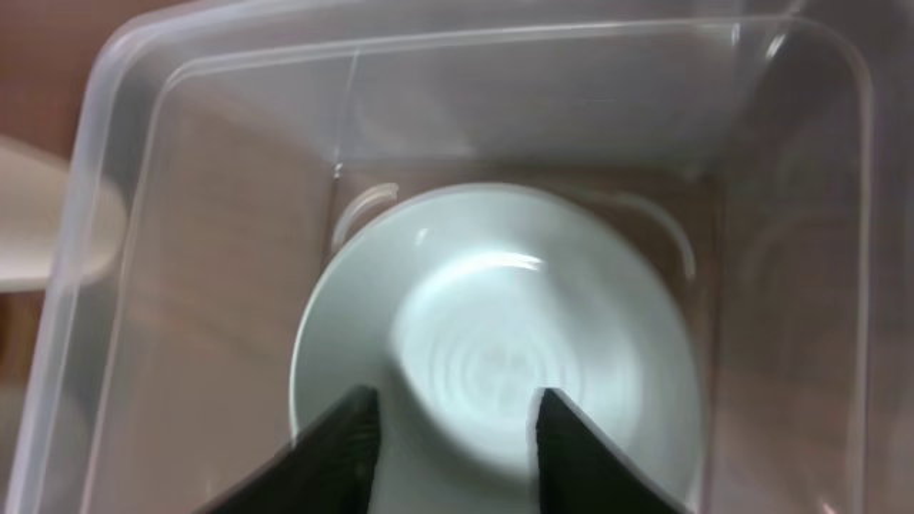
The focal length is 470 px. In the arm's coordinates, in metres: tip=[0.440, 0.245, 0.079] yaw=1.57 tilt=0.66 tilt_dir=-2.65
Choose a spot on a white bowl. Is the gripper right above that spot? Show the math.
White bowl: at (487, 293)
Where the gripper would land: (531, 379)
Error right in the image ≈ -0.016 m
Error up in the image ≈ 0.032 m
Image right, in the arm's axes = (cos(yaw), sin(yaw)) = (cos(1.57), sin(1.57)) = (0.001, 1.000)
Image up, in the arm's axes = (-sin(yaw), cos(yaw)) = (-1.000, 0.001)
Move = error right * image right + error up * image up = -0.016 * (0.001, 1.000) + 0.032 * (-1.000, 0.001) = (-0.032, -0.016) m
New position = tip + move = (0.440, 0.245) + (-0.032, -0.016) = (0.408, 0.229) m
Distance to move = sqrt((-0.032)^2 + (-0.016)^2) = 0.036 m
Lined up (within 0.02 m)? 0.036 >= 0.02, so no
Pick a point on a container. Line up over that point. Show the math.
Container: at (703, 114)
Where the gripper would land: (531, 379)
Error right in the image ≈ 0.063 m
Error up in the image ≈ 0.092 m
Image right, in the arm's axes = (cos(yaw), sin(yaw)) = (cos(1.57), sin(1.57)) = (0.001, 1.000)
Image up, in the arm's axes = (-sin(yaw), cos(yaw)) = (-1.000, 0.001)
Move = error right * image right + error up * image up = 0.063 * (0.001, 1.000) + 0.092 * (-1.000, 0.001) = (-0.092, 0.063) m
New position = tip + move = (0.440, 0.245) + (-0.092, 0.063) = (0.348, 0.308) m
Distance to move = sqrt((-0.092)^2 + 0.063^2) = 0.112 m
Lined up to begin with (within 0.02 m)? 0.112 >= 0.02, so no
